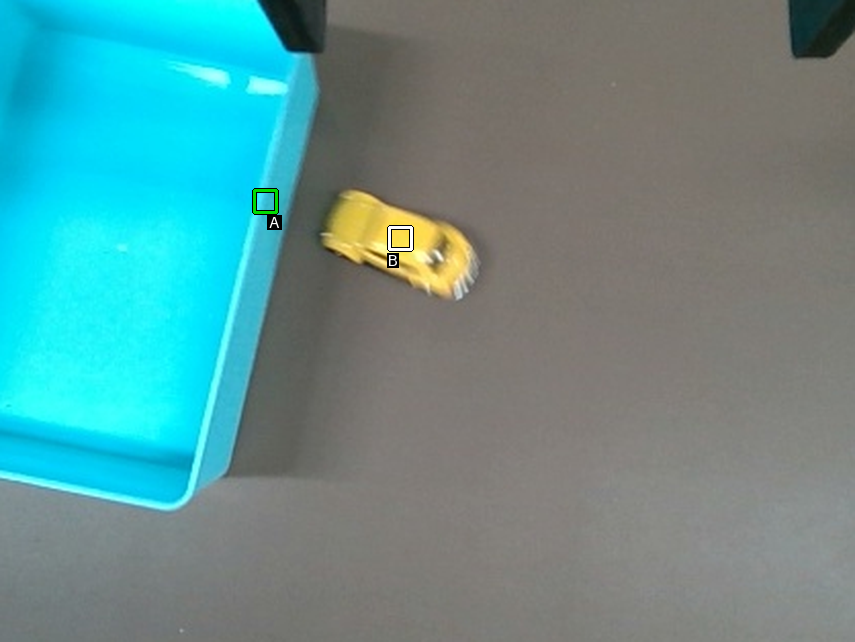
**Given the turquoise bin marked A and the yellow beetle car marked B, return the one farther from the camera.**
The yellow beetle car.

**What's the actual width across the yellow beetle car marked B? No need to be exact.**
Roughly 2 inches.

